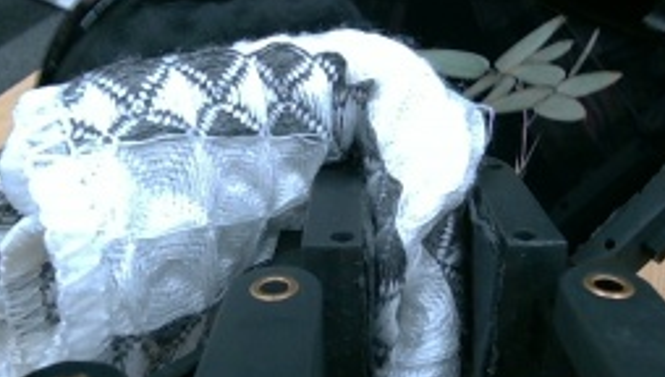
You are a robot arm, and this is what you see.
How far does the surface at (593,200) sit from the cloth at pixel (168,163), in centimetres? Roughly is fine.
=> About 11 centimeters.
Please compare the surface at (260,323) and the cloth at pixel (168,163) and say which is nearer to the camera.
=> The surface at (260,323).
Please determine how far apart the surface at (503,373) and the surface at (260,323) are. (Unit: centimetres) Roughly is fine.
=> About 4 centimeters.
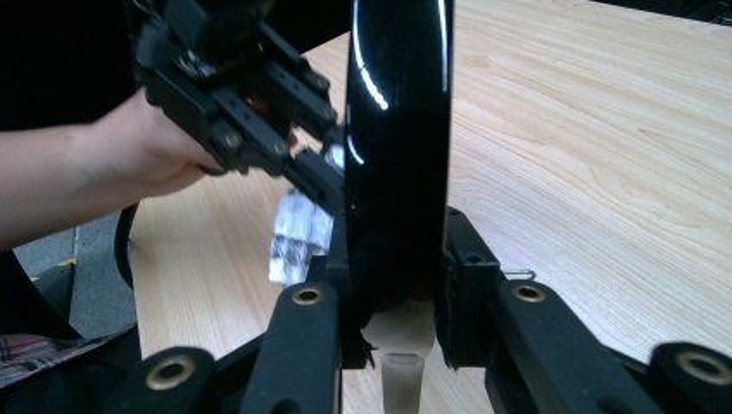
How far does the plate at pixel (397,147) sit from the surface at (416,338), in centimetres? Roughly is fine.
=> About 4 centimeters.
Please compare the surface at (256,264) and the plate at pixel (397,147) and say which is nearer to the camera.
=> The plate at pixel (397,147).
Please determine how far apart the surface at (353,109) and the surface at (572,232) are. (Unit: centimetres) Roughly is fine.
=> About 24 centimeters.
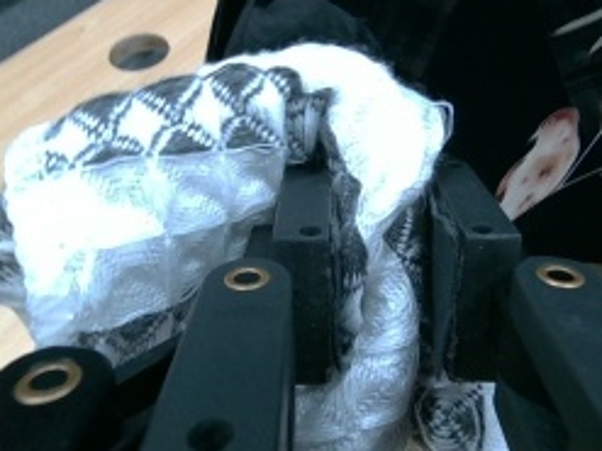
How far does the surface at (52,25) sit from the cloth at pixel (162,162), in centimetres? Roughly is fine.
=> About 172 centimeters.
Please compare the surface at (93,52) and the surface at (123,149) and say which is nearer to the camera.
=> The surface at (123,149).
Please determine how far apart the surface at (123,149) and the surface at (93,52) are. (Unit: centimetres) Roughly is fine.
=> About 41 centimeters.
